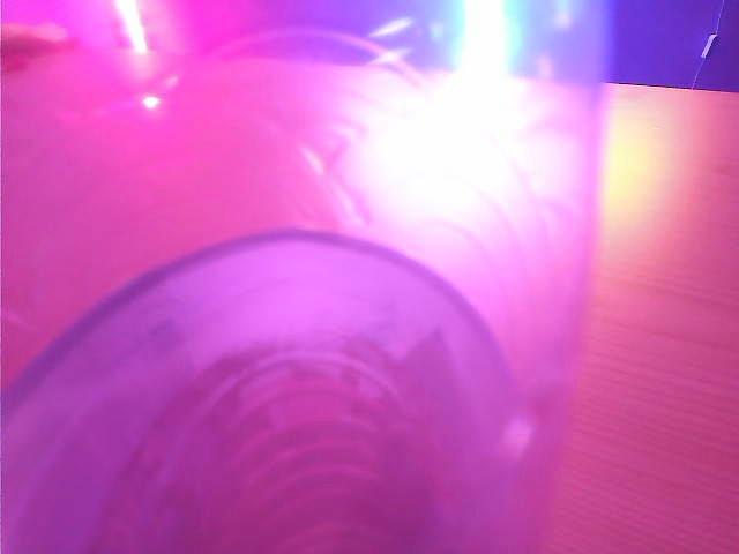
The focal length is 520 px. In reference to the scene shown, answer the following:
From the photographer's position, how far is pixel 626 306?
263mm

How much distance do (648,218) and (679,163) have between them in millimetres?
94

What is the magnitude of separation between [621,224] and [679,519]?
19.7 centimetres

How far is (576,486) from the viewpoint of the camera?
0.609ft

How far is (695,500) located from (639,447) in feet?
0.08

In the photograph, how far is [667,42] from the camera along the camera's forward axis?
1.44 m

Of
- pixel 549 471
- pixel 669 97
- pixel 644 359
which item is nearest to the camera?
pixel 549 471

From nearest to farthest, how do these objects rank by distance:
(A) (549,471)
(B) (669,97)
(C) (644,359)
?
(A) (549,471)
(C) (644,359)
(B) (669,97)

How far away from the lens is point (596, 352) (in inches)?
9.41

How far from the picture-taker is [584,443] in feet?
0.66

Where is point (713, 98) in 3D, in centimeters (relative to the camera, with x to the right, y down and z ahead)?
(31.8, -16.7, 49.7)

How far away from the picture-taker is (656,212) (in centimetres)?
33.5

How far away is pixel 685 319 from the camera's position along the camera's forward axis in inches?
9.95

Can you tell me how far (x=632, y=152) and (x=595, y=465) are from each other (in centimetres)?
30.1

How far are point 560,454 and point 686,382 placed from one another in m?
0.07

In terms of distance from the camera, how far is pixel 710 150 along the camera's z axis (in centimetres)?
40.5

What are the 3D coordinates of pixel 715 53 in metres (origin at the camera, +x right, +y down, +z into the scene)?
(0.904, -0.591, 1.399)

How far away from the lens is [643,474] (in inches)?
7.38

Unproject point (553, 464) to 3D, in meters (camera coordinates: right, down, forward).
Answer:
(0.066, 0.070, 0.195)

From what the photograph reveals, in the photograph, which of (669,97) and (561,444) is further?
(669,97)

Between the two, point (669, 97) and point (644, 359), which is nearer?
point (644, 359)

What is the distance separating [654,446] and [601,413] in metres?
0.02
